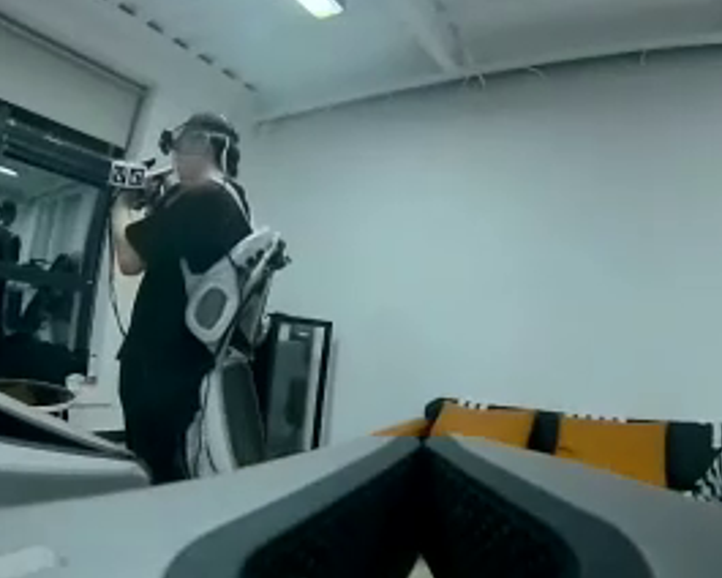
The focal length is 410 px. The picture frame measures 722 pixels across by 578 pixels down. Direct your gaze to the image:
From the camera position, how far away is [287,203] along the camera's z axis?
10.178 ft

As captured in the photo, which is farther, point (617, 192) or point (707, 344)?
point (617, 192)

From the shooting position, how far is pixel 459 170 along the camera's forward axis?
2.313 meters

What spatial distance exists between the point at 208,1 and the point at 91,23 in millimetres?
802

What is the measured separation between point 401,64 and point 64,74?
2279mm

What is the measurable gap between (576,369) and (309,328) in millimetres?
1591

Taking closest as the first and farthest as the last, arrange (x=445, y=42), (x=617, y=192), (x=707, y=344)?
1. (x=707, y=344)
2. (x=617, y=192)
3. (x=445, y=42)

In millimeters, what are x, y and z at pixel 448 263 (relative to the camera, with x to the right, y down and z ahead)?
(497, -144, 2306)

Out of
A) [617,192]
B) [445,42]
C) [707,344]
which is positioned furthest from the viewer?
[445,42]

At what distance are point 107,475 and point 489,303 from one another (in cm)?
216.2

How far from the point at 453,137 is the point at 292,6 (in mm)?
1273

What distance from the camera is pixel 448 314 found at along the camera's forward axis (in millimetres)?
2280

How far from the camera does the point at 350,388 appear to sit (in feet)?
8.589

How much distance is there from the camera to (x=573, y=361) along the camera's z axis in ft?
6.123

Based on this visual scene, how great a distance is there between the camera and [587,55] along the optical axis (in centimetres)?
178.0

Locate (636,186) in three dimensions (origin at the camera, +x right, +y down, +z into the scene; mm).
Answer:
(1379, -493, 1733)

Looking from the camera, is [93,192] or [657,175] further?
[93,192]

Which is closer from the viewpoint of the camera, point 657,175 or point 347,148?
point 657,175

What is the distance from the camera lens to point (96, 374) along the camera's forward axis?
2.624m

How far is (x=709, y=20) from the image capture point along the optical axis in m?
1.371

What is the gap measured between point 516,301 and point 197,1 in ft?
8.559

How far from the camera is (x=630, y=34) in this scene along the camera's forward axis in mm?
1650

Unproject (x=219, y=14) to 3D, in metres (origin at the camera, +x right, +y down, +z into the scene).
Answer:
(-0.963, -1.704, 2.251)
